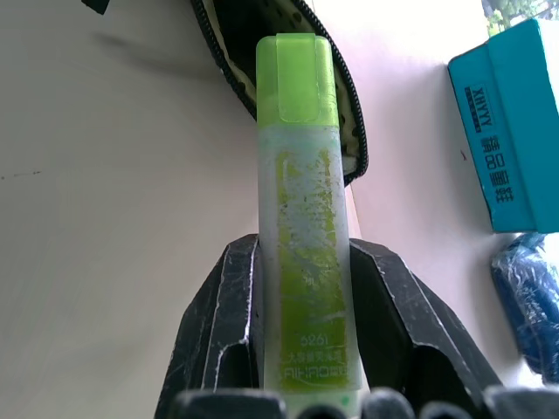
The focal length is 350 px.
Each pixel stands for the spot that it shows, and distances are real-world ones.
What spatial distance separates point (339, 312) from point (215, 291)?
0.031 meters

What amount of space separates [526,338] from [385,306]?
398 mm

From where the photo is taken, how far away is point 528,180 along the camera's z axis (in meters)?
0.342

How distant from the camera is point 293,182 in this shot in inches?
3.50

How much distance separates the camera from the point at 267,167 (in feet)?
0.302

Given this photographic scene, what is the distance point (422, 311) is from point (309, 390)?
34mm

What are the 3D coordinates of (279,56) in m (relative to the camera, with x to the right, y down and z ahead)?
(0.001, -0.044, 0.098)

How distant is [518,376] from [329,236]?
45.2 cm

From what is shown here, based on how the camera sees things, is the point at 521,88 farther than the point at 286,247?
Yes

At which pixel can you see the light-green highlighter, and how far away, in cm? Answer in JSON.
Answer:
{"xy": [303, 201], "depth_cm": 8.8}

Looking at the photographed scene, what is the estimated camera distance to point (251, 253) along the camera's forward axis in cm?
8.2

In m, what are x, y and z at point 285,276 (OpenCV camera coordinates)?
(0.002, 0.016, 0.083)

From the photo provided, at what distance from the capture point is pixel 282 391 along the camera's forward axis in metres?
0.079

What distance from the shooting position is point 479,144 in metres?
0.365

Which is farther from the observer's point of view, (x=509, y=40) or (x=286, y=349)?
(x=509, y=40)

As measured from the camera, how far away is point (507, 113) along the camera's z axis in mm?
335

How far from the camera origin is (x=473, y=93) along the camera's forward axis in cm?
35.2
